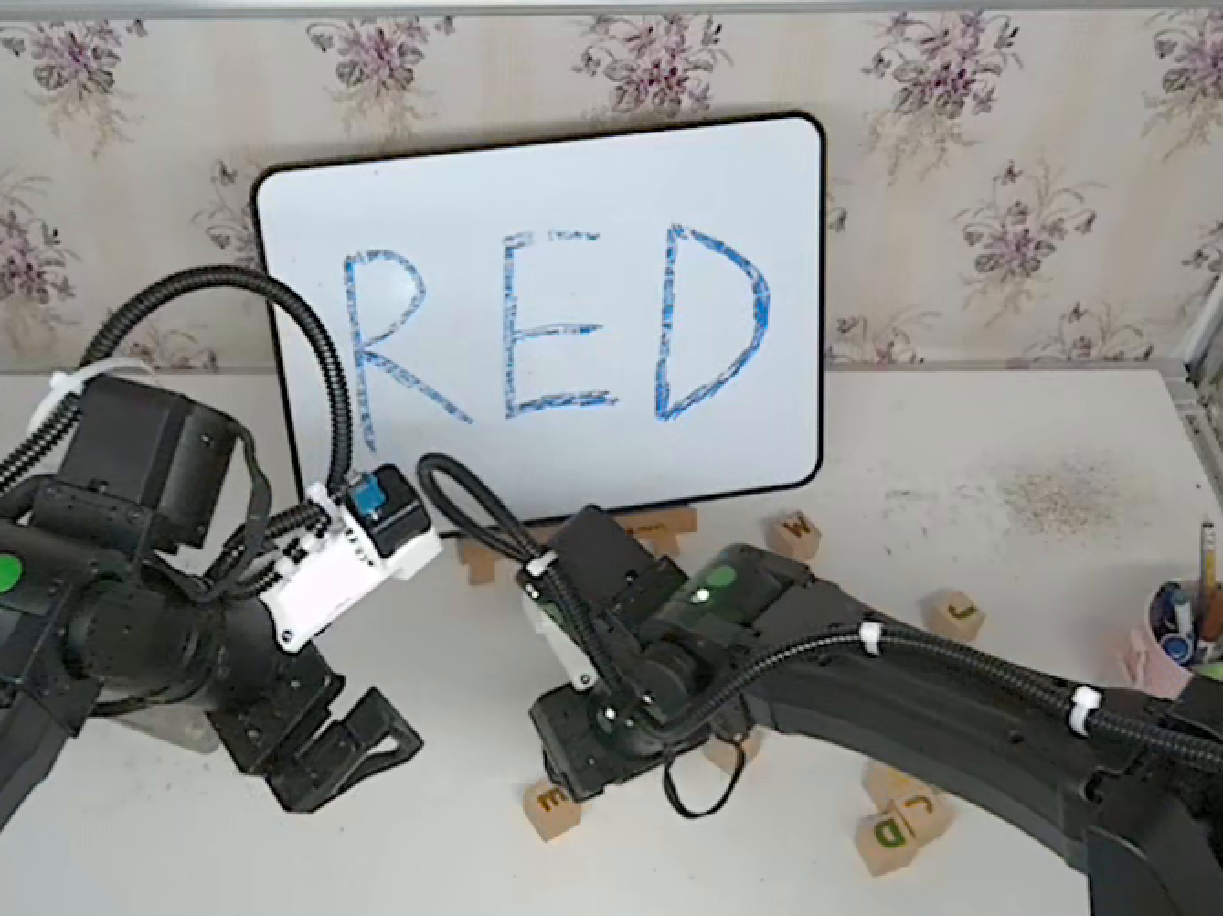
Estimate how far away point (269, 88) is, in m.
1.056
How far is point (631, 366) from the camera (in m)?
1.014
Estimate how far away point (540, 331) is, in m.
0.993
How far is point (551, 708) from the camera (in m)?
0.794
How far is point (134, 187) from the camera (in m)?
1.112
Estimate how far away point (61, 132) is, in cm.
107.3
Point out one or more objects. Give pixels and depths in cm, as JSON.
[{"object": "coloured pens in cup", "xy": [1222, 631], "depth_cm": 92.8}]
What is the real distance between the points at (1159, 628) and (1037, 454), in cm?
28.4
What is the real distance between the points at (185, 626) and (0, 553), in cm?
10.7
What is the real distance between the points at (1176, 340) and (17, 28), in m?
1.046
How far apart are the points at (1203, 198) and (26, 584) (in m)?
1.042
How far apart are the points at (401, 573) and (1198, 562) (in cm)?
60.9
